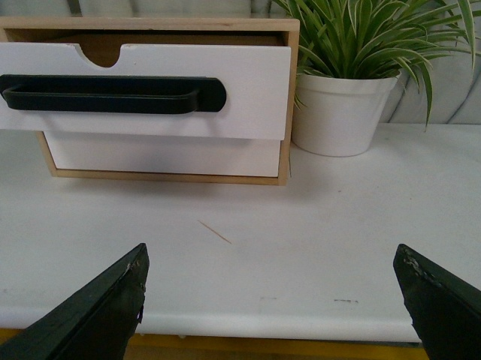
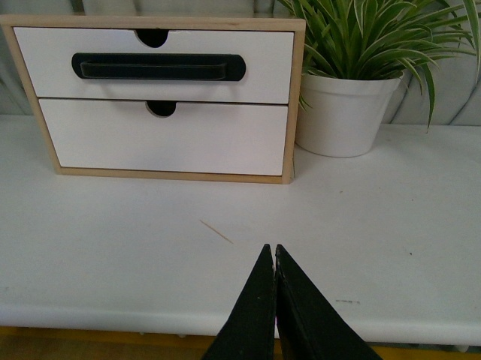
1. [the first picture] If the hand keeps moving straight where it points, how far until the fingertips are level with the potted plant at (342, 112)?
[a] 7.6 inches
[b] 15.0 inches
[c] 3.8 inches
b
